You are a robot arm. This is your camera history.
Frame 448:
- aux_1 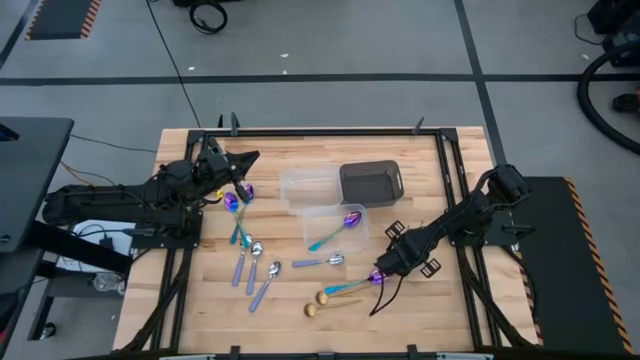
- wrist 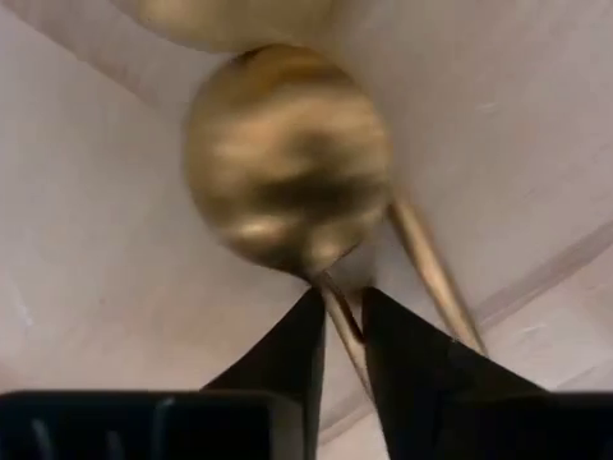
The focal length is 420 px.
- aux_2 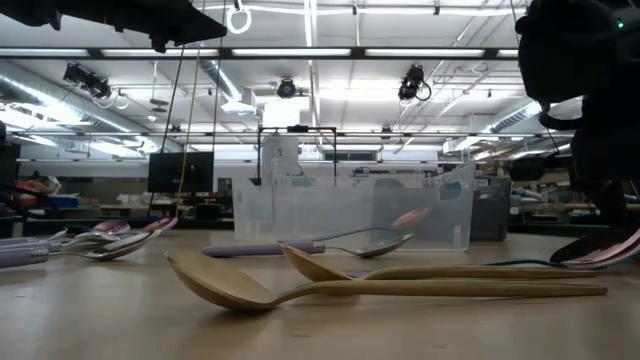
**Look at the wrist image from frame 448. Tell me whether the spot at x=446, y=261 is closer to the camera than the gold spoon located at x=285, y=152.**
nope

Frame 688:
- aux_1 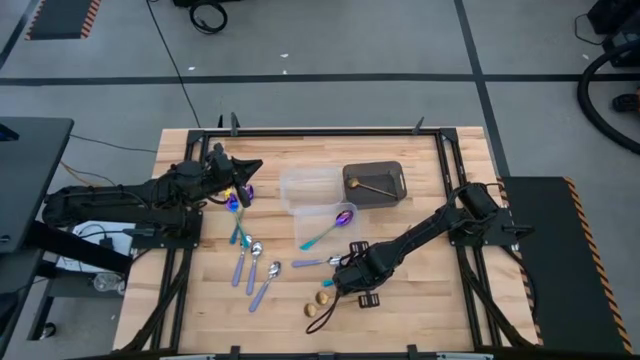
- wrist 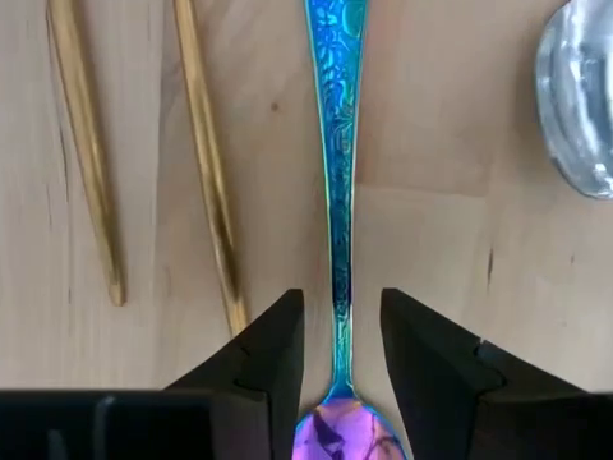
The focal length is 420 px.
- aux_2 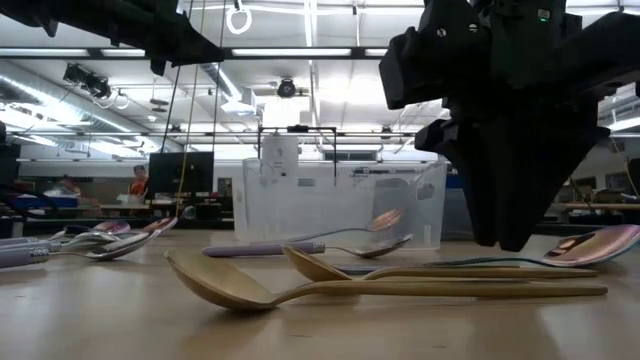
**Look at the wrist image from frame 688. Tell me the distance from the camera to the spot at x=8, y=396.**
35 mm

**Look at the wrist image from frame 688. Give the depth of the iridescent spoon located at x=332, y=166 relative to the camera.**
107 mm

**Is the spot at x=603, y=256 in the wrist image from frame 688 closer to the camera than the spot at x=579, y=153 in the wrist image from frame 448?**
nope

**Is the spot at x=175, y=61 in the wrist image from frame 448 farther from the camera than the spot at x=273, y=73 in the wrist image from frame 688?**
nope

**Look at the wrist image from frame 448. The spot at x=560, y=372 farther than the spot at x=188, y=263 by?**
33 mm

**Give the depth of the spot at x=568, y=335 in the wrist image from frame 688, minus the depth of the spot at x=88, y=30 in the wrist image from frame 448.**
55 mm

